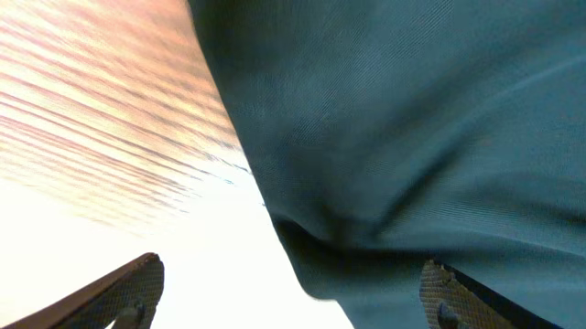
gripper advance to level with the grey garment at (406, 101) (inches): 2.0
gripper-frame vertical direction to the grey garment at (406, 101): up
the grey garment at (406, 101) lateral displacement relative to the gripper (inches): right 1.8
